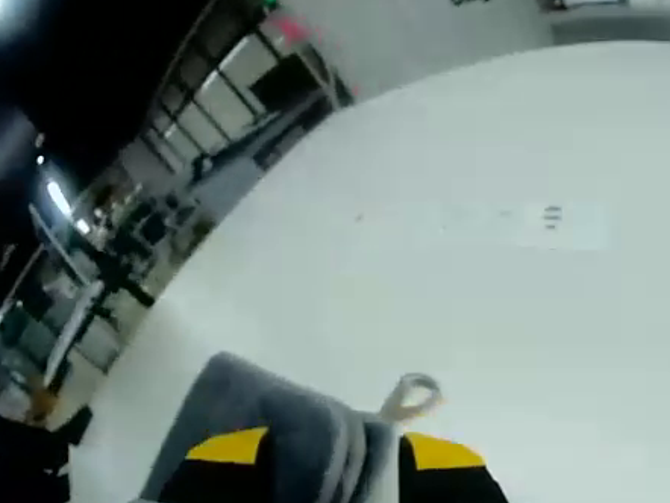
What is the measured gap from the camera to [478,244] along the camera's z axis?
0.225 metres

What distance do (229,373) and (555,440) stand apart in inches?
8.89

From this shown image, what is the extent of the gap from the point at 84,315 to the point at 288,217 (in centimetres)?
48.3

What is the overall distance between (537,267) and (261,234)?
423mm

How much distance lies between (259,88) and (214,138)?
1733mm

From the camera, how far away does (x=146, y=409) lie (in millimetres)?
331

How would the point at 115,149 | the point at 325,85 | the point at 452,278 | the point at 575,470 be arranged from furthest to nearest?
the point at 115,149 > the point at 325,85 > the point at 452,278 > the point at 575,470

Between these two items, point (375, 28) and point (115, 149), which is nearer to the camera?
point (375, 28)

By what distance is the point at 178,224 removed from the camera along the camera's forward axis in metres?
3.372

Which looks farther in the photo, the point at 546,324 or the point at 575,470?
the point at 546,324

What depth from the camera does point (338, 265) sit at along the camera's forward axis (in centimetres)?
31.2

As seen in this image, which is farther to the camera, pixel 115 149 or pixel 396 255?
pixel 115 149

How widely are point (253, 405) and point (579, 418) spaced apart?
0.638 feet

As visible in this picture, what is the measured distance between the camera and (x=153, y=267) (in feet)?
12.821

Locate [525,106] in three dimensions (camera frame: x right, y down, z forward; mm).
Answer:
(250, -200, 341)

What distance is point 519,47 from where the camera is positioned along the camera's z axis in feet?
5.343

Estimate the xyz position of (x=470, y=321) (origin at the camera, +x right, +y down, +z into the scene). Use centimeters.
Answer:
(8.4, 4.2, 18.1)

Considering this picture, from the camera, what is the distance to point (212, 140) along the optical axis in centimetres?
470.2

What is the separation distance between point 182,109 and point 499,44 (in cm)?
453.4

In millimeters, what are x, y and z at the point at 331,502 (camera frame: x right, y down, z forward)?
(-1, 119, 118)

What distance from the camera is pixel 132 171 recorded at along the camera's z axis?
4.814 meters

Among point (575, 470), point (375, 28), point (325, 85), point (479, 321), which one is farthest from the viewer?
point (325, 85)

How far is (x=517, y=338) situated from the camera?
0.503 feet
